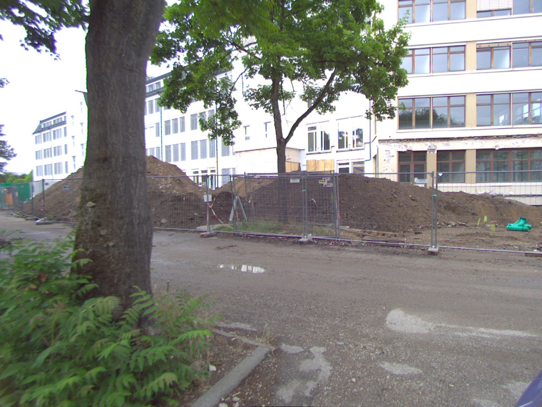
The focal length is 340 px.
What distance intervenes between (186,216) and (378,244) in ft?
26.2

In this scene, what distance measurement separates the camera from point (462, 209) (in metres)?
16.1

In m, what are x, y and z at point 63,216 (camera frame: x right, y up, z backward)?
(-10.00, -0.60, -16.75)

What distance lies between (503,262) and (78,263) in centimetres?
904

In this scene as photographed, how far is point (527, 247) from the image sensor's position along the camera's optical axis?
8.70m

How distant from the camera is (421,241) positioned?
9.76 m

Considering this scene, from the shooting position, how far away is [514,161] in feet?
98.5

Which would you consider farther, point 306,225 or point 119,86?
point 306,225

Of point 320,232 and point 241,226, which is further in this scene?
point 241,226

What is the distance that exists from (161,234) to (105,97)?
9.47m

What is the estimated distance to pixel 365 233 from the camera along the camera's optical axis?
10896 millimetres

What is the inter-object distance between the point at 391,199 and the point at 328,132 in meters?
22.1

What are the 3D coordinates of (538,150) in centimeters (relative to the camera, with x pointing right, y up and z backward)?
(2050, 388, -2481)

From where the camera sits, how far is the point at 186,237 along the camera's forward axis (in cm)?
1089

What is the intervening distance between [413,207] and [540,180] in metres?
17.6

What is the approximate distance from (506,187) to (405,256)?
2274 cm

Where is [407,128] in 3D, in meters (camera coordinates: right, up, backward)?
(10.75, 5.67, -26.06)

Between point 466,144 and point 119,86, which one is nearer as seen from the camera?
point 119,86

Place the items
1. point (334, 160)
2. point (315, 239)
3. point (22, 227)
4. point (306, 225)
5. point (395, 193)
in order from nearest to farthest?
point (22, 227)
point (315, 239)
point (306, 225)
point (395, 193)
point (334, 160)

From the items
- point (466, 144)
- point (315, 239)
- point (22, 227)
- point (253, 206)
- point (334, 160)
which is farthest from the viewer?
point (334, 160)

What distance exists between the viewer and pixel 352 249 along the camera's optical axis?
8.67 meters

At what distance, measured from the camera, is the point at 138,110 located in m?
2.85

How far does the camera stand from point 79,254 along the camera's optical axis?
828 centimetres
